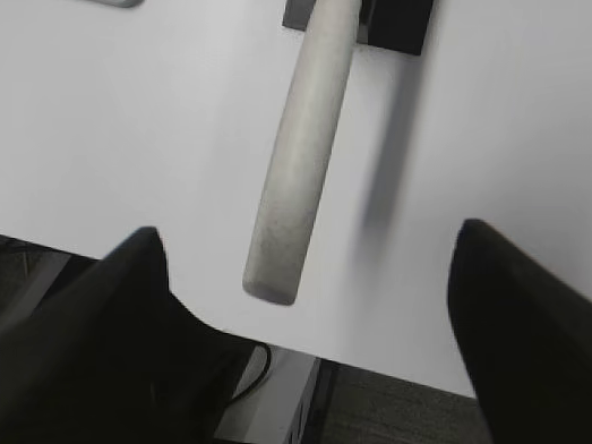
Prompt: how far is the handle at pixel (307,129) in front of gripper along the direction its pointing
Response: about 5.8 cm

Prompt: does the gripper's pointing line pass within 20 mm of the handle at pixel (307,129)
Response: yes

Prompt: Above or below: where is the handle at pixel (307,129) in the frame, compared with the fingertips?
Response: above

